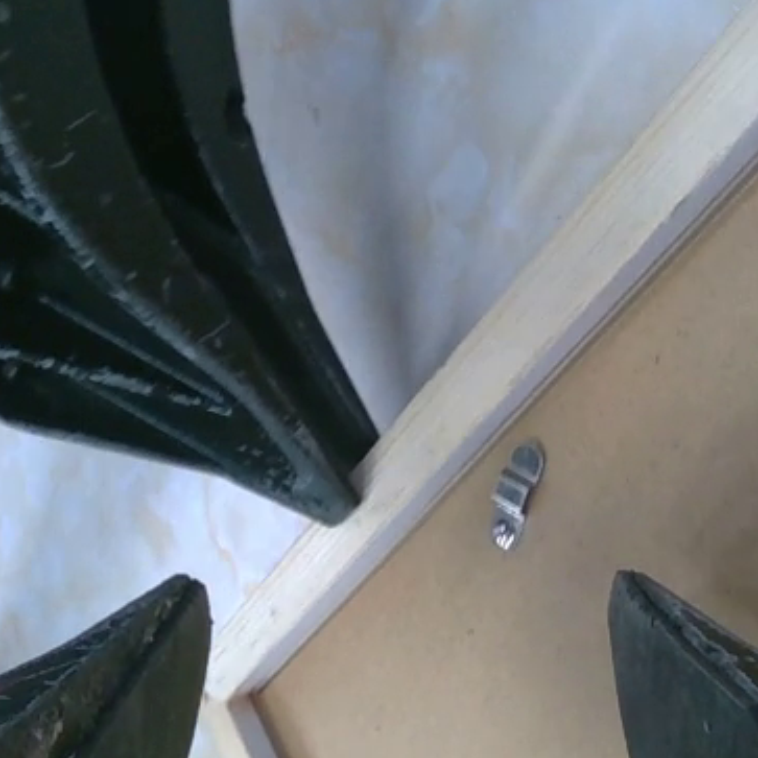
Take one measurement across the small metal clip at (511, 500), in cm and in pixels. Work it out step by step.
True span ≈ 2.2 cm
Edge pixels: (497, 543), (532, 440)
Apparent span = √((532 - 497)² + (543 - 440)²) = 109 px
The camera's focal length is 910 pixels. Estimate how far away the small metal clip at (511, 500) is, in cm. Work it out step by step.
Distance from the camera = focal length · true span / apparent span = 910 · 2.2 / 109 = 18.4 cm
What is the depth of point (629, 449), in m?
0.165
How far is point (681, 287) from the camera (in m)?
0.157
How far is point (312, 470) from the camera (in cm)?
18.4
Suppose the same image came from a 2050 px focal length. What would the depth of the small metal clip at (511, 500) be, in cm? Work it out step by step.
Distance from the camera = focal length · true span / apparent span = 2050 · 2.2 / 109 = 41.4 cm
